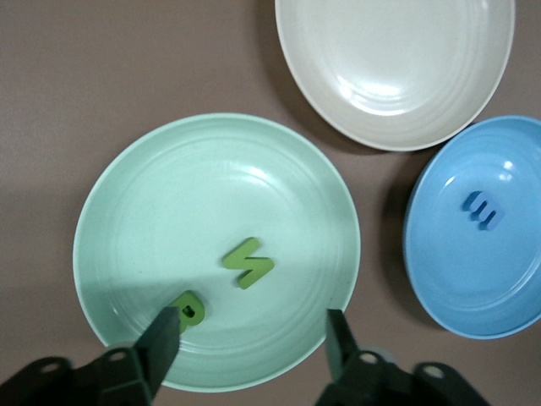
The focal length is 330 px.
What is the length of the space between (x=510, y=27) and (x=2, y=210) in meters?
0.39

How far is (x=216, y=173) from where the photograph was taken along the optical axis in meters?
0.23

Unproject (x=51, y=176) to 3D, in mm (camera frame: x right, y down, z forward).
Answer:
(-148, -20, 217)

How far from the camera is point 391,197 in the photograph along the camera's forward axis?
277 millimetres

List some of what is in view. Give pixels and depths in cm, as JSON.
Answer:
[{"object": "pale green plate", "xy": [136, 194], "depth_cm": 22.2}]

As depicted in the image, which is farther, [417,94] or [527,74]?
[527,74]

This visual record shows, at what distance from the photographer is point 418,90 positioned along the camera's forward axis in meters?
0.26

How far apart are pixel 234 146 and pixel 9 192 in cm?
15.0

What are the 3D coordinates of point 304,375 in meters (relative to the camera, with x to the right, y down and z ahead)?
(0.027, 0.144, 0.278)

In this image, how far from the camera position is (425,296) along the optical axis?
265 millimetres

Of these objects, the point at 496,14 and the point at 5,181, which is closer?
the point at 5,181

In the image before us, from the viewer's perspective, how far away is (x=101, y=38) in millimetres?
214

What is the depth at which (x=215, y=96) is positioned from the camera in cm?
23.6

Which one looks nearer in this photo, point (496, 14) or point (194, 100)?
point (194, 100)

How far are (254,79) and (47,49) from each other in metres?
0.14

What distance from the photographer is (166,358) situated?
0.430ft

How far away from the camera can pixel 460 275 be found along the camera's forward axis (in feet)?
0.93

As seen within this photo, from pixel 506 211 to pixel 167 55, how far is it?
1.010 ft
